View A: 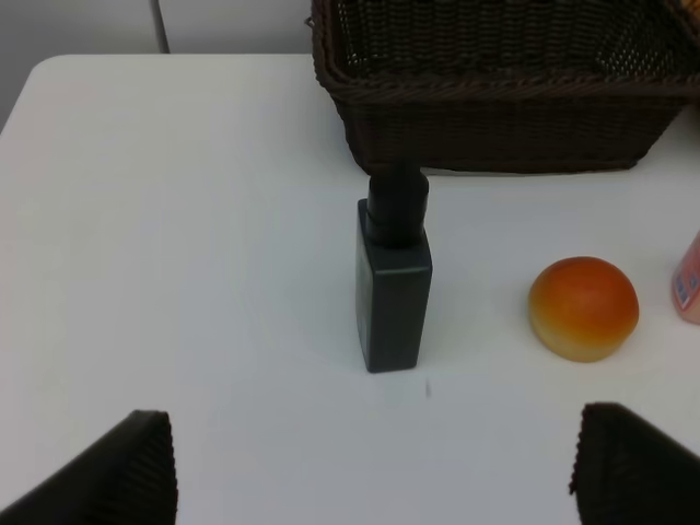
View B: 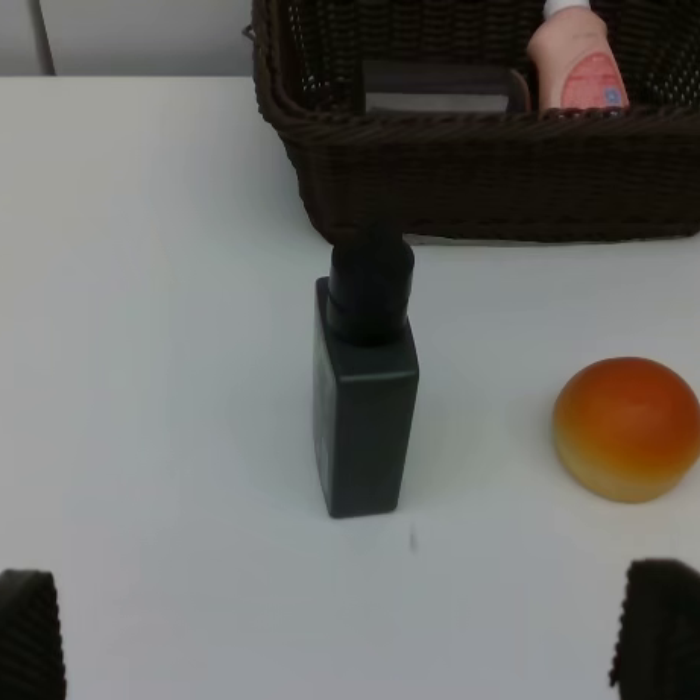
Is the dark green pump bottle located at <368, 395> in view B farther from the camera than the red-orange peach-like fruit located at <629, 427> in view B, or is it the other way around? The red-orange peach-like fruit
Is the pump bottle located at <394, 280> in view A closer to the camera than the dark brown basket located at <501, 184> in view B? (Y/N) Y
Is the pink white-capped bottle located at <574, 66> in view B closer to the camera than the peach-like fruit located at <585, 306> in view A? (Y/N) N
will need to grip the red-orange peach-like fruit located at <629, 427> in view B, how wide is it 2.6in
